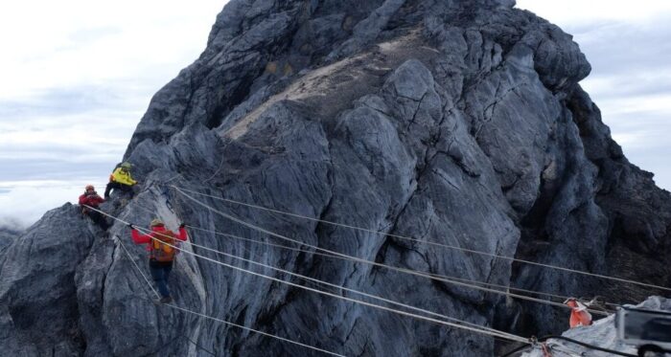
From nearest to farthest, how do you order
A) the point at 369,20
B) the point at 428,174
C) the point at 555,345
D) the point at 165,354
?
1. the point at 555,345
2. the point at 165,354
3. the point at 428,174
4. the point at 369,20

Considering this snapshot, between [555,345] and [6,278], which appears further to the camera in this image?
[6,278]

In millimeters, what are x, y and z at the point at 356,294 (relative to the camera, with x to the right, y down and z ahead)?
(1034, 5819, 27094)

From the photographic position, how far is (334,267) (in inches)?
1036

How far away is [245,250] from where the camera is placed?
72.4ft

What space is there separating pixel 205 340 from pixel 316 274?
8.35m

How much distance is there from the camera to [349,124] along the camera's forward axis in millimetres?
29734

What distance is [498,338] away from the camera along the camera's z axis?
33.5 m

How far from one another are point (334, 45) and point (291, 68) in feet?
15.0

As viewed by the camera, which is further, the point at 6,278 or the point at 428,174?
the point at 428,174

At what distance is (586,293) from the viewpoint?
4097cm

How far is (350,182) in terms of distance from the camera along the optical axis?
92.3ft

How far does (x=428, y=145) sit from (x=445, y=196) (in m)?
3.44

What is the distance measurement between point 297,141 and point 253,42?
79.9 feet

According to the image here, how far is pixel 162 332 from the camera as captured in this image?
16734 millimetres

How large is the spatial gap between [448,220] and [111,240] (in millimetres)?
19220

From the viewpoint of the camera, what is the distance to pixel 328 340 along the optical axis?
25203mm

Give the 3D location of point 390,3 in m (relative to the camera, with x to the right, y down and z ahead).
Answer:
(5.03, -16.00, 49.25)

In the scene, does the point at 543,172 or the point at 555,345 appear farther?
the point at 543,172

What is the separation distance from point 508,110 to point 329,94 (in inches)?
549

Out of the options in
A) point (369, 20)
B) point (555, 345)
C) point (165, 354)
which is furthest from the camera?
point (369, 20)

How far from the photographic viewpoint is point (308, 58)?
50.2 metres

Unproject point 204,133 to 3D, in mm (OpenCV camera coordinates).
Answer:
(-6621, -2280, 27328)
